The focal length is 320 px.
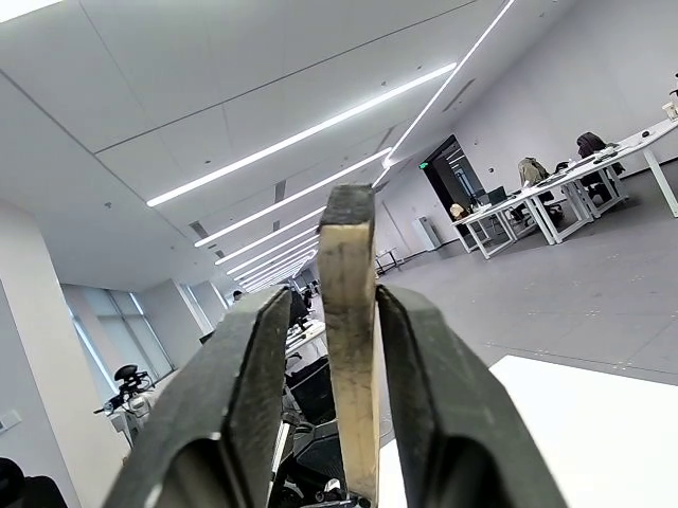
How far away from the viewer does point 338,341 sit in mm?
99

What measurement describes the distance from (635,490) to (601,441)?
0.085m

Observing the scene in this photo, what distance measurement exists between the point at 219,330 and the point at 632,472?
20.89 inches

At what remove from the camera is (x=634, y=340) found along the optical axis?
1.652 metres

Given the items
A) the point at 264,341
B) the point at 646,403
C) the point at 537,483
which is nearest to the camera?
the point at 537,483

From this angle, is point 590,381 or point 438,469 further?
point 590,381

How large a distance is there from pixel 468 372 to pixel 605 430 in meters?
0.554

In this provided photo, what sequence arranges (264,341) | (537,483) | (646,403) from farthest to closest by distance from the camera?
(646,403)
(264,341)
(537,483)

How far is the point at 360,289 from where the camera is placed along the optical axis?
0.293 ft

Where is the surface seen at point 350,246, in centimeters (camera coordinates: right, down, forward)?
(0.4, -0.7, 8.4)

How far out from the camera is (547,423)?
0.512 meters

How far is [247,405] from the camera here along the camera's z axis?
0.207 ft

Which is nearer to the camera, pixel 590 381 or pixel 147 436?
pixel 147 436

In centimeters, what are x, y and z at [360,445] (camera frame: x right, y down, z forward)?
(0.9, 6.5, 12.1)

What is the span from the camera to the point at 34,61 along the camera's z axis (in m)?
1.653

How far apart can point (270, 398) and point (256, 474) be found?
16 millimetres

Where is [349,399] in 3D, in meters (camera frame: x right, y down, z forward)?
(0.004, 0.044, 0.111)

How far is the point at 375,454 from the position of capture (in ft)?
0.405

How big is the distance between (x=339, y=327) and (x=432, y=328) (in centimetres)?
3.2

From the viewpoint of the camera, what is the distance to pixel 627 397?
1.560 feet

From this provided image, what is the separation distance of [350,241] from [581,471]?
523 mm

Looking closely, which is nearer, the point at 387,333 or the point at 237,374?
the point at 237,374

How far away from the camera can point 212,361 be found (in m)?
0.064
